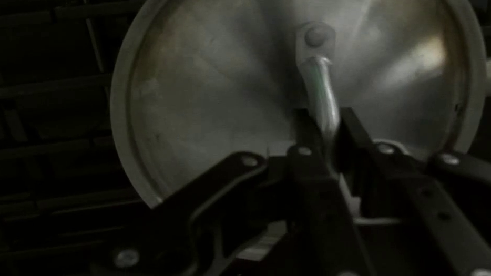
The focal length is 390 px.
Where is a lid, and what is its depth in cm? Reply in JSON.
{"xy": [207, 91], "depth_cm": 19.4}
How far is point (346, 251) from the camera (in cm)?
7.5
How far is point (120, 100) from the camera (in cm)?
18.8
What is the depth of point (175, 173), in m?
0.200
